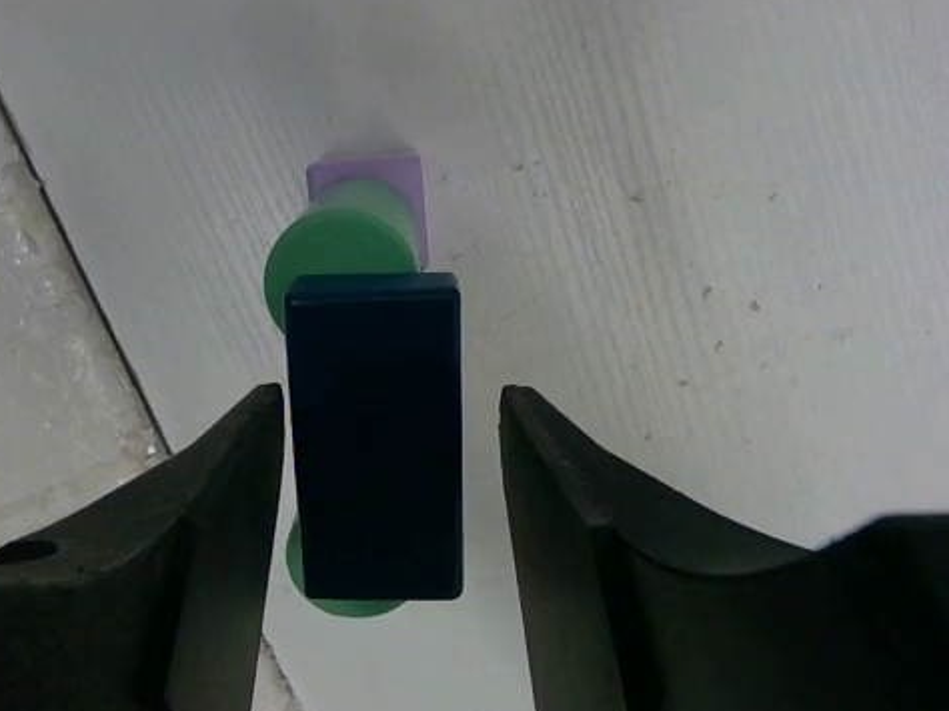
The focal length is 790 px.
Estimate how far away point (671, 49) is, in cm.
22.0
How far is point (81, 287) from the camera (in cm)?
23.4
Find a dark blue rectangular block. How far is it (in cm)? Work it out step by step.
Location: (373, 341)
Edges: (372, 278), (378, 600)
Apparent size = sqrt((378 - 372)^2 + (600 - 278)^2) = 322 px
Actual size ≈ 5.9 cm
Distance = focal length * actual size / apparent size = 790 * 5.9 / 322 = 14.5 cm
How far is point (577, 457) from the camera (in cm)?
10.3
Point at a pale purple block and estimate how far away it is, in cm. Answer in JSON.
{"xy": [399, 165], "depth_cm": 21.8}
